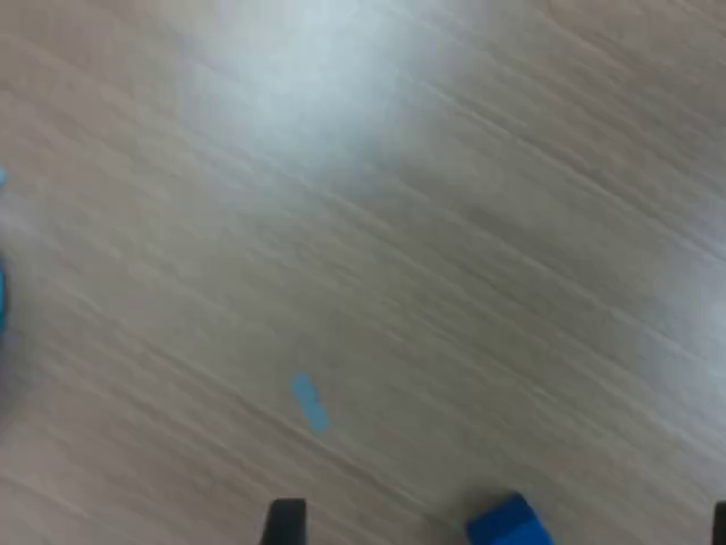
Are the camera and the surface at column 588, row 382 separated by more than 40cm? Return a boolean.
False

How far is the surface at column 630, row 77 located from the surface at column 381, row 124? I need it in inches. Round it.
About 4in

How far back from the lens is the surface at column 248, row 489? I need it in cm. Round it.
About 27cm

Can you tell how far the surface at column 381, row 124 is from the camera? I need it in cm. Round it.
About 27cm

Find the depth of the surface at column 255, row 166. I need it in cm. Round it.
About 27cm

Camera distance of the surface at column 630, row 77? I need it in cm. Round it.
About 27cm

